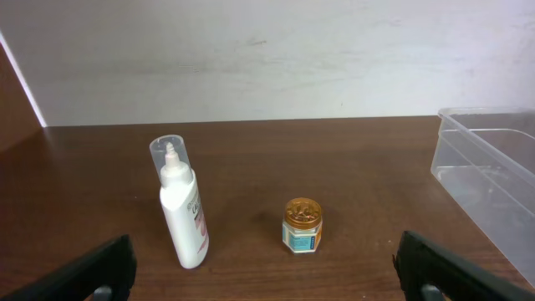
(1) Looking at the bottle seen at (179, 191), how wide is it (cm)? Roughly is fine.
Solution: Best guess: 3 centimetres.
(2) What would you say the width of the jar is (cm)? Roughly is fine.
Solution: My estimate is 4 centimetres.
(3) Which has the larger depth value, the jar or the bottle seen at (179, 191)?
Solution: The jar, I'd say.
